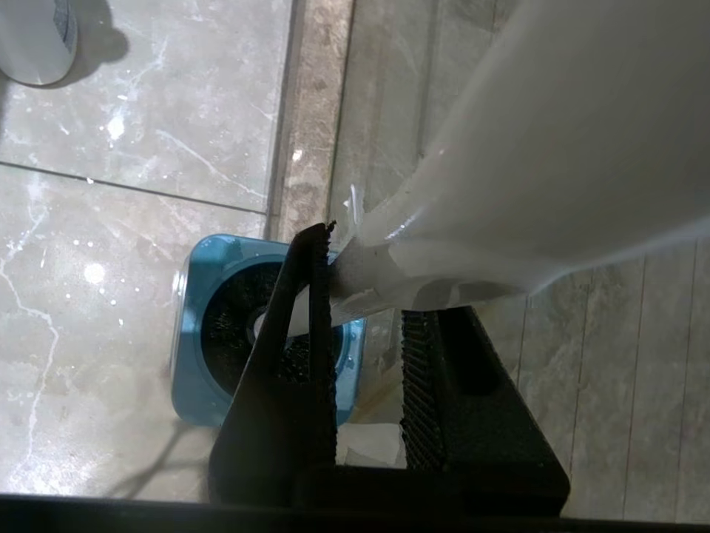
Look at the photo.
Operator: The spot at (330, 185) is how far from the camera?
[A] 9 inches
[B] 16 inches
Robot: [B] 16 inches
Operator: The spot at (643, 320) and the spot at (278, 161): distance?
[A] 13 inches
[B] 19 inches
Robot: [B] 19 inches
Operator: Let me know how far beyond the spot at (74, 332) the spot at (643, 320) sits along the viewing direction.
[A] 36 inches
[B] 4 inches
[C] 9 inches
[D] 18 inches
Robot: [C] 9 inches
